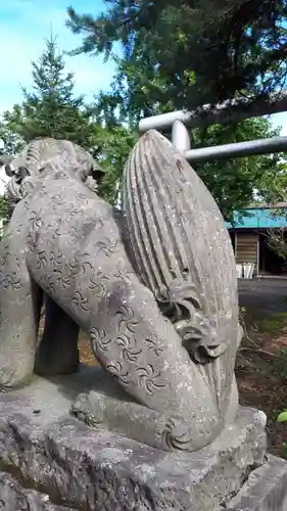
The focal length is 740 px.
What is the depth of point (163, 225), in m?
1.815
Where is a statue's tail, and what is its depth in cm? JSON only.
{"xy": [184, 254], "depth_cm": 180.1}
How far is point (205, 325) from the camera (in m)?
1.781
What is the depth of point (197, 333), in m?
1.783
